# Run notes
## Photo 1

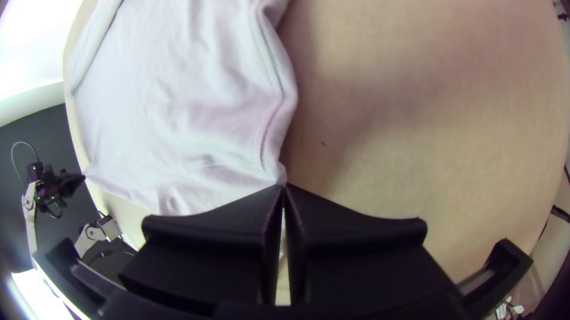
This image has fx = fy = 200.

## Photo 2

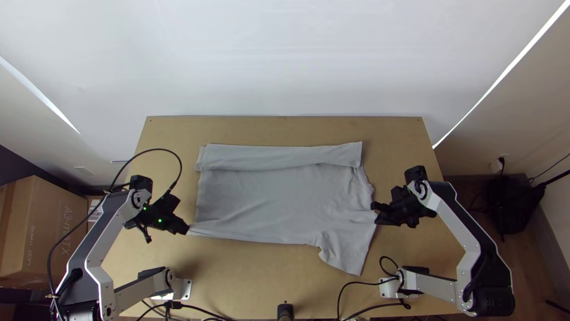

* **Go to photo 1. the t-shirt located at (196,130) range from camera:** 6.2 inches
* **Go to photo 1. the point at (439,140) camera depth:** 4.1 inches
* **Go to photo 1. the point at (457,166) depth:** 4.1 inches
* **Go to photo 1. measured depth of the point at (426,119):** 4.1 inches
